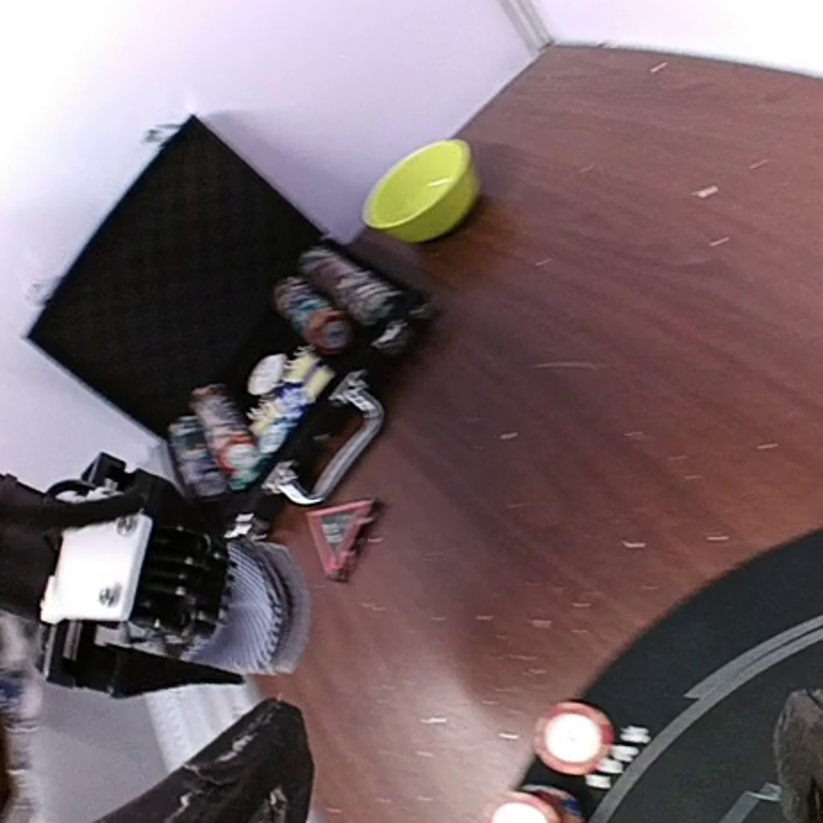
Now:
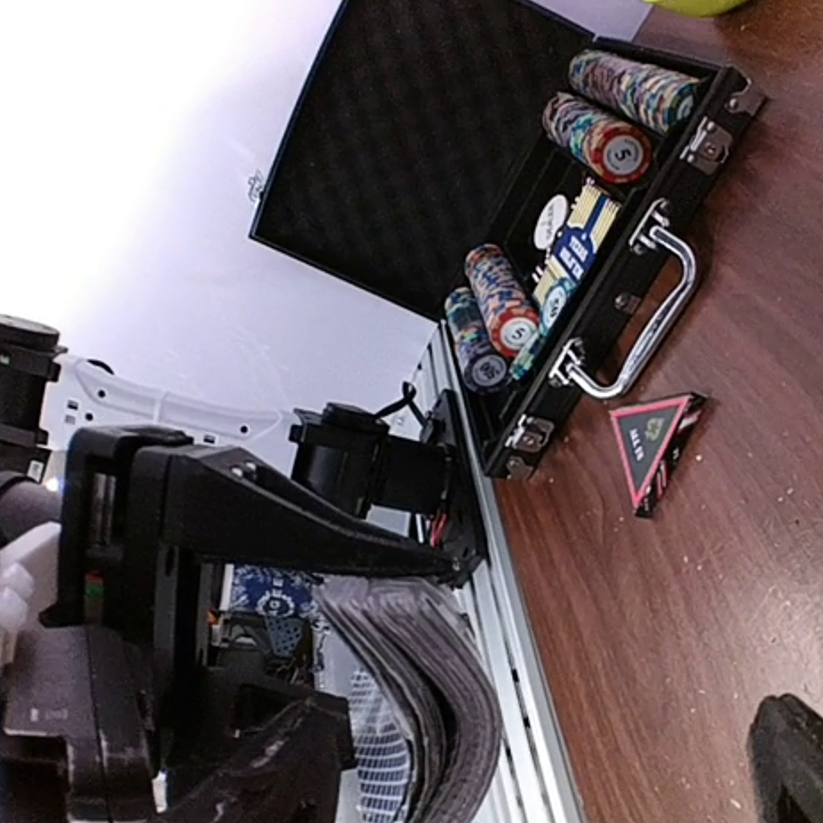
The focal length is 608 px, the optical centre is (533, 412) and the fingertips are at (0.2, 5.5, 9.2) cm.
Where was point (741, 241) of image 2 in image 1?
[410, 404]
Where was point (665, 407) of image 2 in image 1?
[351, 508]
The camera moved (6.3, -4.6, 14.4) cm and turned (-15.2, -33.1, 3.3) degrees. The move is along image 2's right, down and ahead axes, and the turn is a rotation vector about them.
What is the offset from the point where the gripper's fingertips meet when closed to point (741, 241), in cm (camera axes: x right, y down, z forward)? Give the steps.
Same point in image 1: (410, 404)
Lens distortion: too large to triangulate
Depth ≈ 28.7 cm
Right of the camera ≈ 10.6 cm
Down from the camera ≈ -8.7 cm
Offset = (right, down, depth) - fingertips = (10.6, -8.7, 28.7) - (0.2, 5.5, 9.2) = (10.4, -14.2, 19.5) cm
Between the fingers? no
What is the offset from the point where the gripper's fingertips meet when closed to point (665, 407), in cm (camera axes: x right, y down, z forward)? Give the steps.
Same point in image 1: (351, 508)
Lens distortion: too large to triangulate
Depth ≈ 29.7 cm
Right of the camera = (x - centre x) * depth / focal length = (665 - 533) * 29.7 / 608 = 6.4 cm
Down from the camera = (y - centre y) * depth / focal length = (407 - 412) * 29.7 / 608 = -0.2 cm
Offset = (right, down, depth) - fingertips = (6.4, -0.2, 29.7) - (0.2, 5.5, 9.2) = (6.2, -5.7, 20.5) cm
Between the fingers? no
